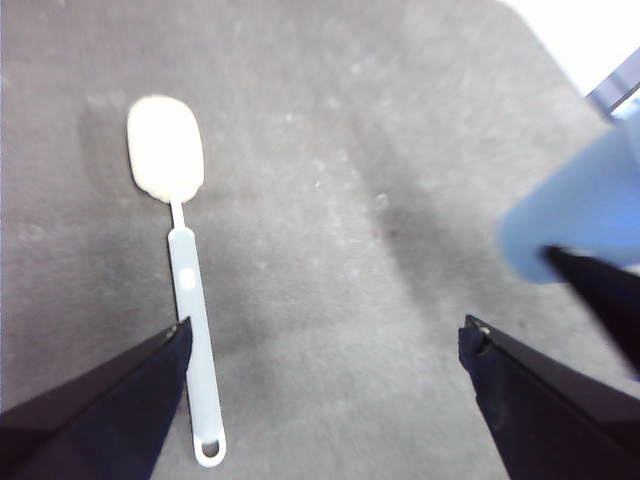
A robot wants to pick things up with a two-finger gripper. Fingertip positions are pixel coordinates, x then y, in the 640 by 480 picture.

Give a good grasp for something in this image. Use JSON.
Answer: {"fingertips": [[105, 173], [223, 185]]}

